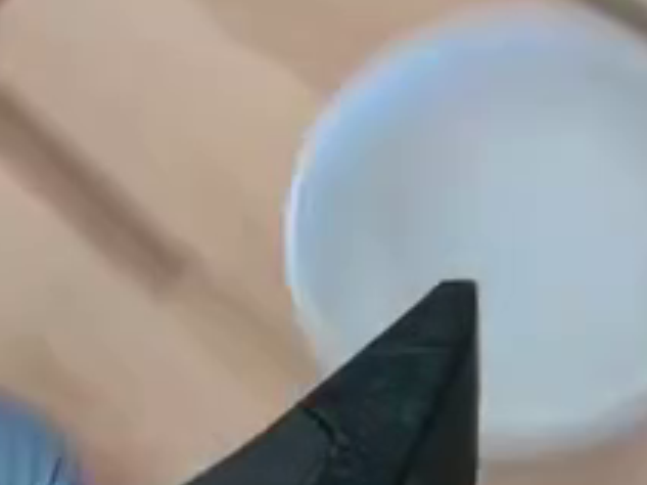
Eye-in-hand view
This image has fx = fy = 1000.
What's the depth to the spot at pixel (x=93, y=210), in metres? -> 0.508 m or so.
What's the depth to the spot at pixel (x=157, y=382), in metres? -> 0.466 m or so.
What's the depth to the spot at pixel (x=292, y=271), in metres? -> 0.334 m or so.
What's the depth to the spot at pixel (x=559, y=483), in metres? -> 0.363 m or so.
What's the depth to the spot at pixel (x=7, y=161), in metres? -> 0.530 m or so.
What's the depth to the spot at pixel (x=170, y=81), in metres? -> 0.470 m or so.
